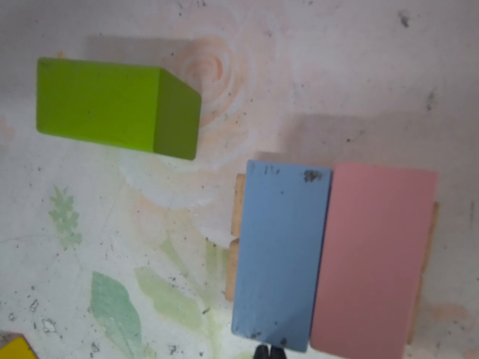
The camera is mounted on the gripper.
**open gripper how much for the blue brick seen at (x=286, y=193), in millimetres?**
28mm

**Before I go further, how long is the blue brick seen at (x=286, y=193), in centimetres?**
5.9cm

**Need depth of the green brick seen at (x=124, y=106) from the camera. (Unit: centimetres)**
9.4cm

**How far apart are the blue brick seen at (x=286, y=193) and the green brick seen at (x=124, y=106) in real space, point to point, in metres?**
0.070m

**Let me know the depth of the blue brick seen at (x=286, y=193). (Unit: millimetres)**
82mm

